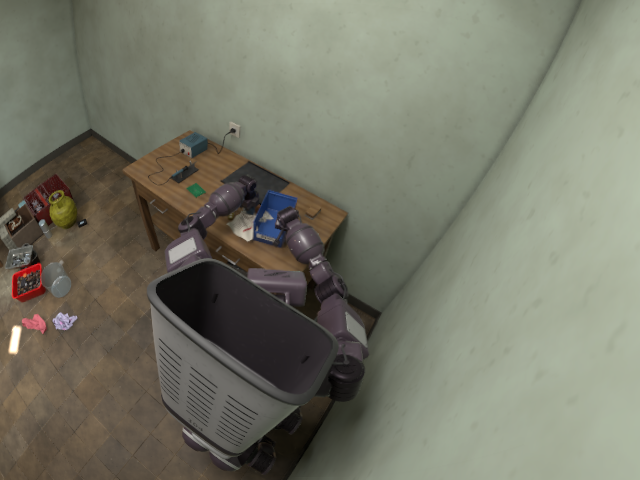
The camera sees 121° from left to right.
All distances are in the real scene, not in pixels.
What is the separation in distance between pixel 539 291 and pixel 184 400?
70.6 centimetres

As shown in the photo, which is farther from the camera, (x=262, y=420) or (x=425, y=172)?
(x=425, y=172)

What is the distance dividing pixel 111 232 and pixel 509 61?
9.191 ft

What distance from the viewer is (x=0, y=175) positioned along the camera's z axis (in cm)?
184.2

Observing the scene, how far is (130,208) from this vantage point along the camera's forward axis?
229.5cm

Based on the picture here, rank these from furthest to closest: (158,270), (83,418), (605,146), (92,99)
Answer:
(92,99) > (158,270) > (83,418) > (605,146)

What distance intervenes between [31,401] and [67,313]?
2.331ft

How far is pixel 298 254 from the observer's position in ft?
3.636

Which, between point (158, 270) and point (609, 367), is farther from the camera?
point (158, 270)

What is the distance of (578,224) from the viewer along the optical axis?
343mm

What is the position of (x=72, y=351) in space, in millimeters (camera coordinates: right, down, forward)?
(-1649, 743, 1438)

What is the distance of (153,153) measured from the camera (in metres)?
1.651

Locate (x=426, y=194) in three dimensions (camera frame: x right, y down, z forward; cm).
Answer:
(50.3, -21.5, 135.4)

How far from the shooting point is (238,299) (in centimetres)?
64.5

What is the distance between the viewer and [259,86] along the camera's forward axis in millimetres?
1420

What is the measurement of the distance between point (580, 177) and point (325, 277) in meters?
0.856

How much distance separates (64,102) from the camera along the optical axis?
223.0 cm

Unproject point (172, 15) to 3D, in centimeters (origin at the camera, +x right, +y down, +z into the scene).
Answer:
(-90.1, -137.1, 133.0)

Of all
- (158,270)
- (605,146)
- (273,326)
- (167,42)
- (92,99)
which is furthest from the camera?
(92,99)

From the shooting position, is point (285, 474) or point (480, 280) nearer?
point (480, 280)

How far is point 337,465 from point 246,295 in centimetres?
64.9

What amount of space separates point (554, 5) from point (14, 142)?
164.82 inches

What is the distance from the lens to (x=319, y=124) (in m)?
1.406
